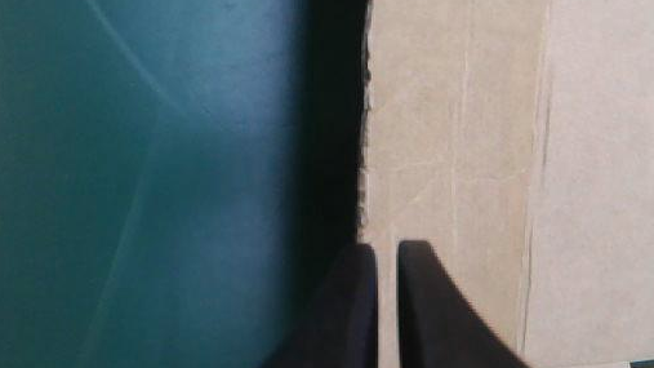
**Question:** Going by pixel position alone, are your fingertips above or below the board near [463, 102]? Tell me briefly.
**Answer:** In the image, the fingertips are below the board near [463, 102].

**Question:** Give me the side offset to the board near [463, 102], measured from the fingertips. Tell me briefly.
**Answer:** Roughly 3.0cm right for the board near [463, 102].

